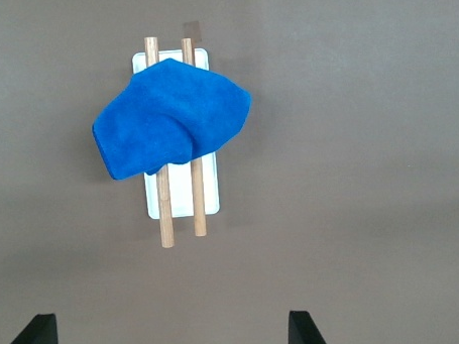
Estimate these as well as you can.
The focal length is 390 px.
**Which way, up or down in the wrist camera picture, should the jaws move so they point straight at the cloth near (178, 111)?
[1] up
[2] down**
1

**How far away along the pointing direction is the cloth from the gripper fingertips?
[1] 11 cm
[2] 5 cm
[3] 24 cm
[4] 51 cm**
3

